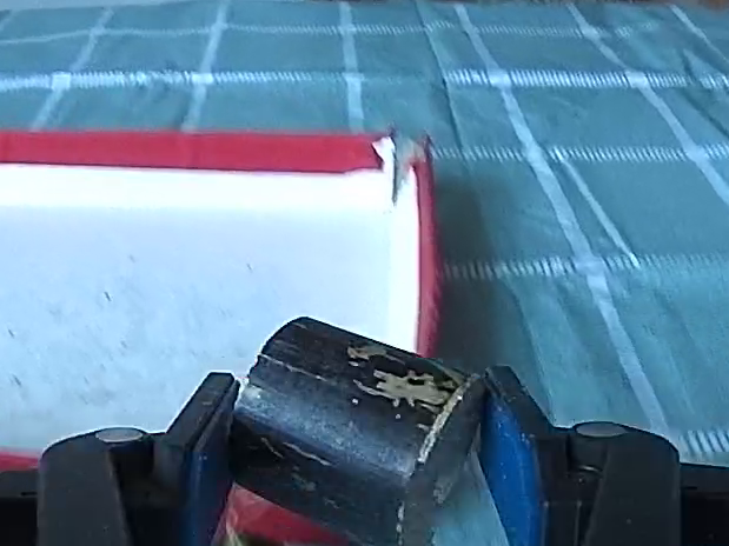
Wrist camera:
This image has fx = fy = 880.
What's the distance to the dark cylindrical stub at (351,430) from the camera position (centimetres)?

It's 12.0 cm away.

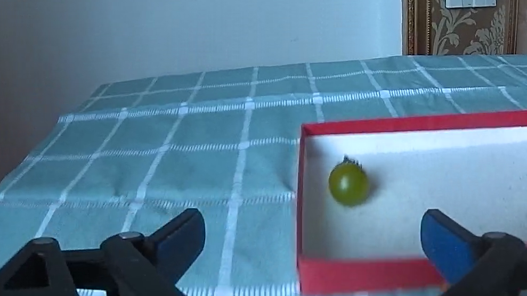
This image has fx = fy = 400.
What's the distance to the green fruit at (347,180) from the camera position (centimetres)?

It's 29.8 cm away.

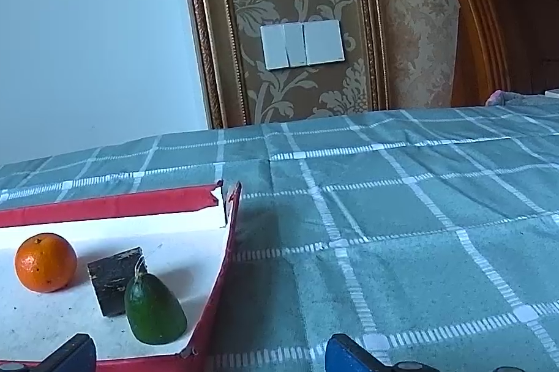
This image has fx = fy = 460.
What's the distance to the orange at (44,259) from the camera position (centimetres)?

It's 28.7 cm away.

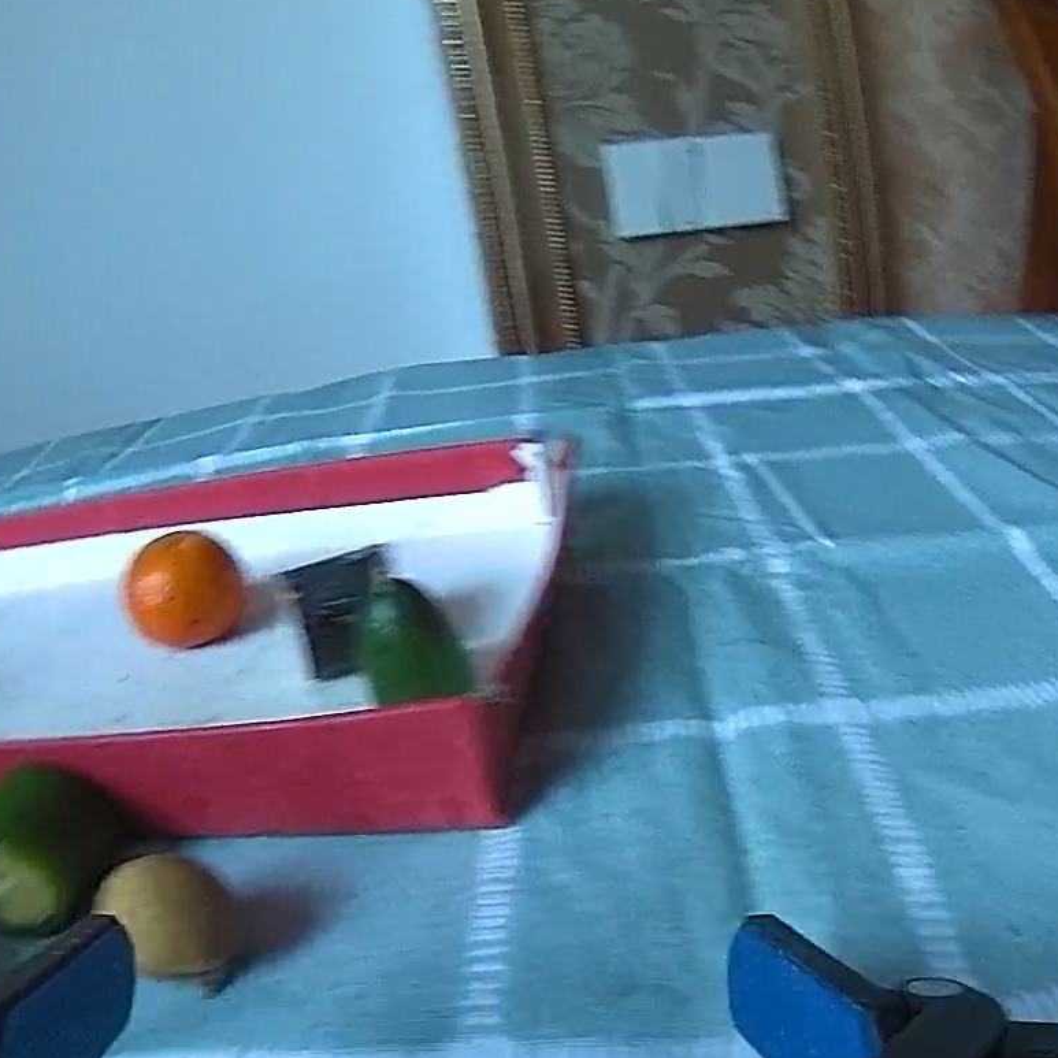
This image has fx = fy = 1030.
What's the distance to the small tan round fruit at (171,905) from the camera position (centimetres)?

It's 19.6 cm away.

